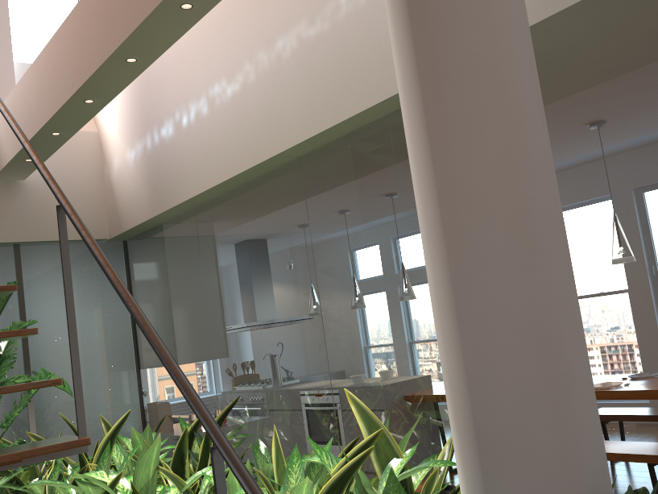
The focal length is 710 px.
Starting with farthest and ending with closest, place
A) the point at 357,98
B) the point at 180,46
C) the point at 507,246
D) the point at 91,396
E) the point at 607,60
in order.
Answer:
the point at 91,396 > the point at 180,46 > the point at 357,98 > the point at 607,60 > the point at 507,246

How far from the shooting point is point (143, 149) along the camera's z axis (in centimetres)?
482

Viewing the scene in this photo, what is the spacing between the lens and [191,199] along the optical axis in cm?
435

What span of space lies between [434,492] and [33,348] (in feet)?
11.4

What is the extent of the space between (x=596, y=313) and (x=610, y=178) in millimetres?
1439

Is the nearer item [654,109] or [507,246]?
[507,246]

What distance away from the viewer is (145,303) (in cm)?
527

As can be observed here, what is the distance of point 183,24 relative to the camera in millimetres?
2979

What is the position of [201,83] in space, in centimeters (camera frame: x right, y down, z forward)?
(-73, -94, 414)

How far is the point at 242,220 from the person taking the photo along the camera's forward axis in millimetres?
4131

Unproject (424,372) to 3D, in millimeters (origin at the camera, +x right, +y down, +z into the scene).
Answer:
(400, 529, 2998)

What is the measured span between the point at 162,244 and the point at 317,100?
2.16 metres

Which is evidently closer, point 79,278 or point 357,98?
point 357,98

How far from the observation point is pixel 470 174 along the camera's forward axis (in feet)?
4.97

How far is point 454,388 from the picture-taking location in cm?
155

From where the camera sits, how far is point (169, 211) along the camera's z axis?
463cm

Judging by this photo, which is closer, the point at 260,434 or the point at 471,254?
the point at 471,254

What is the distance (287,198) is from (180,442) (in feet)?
4.32

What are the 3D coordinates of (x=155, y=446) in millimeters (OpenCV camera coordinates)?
(-705, 807, 2938)

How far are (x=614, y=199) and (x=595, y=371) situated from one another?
6.10ft

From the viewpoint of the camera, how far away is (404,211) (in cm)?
305

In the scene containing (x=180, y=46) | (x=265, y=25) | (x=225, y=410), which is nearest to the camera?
(x=265, y=25)

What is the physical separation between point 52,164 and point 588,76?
12.5ft
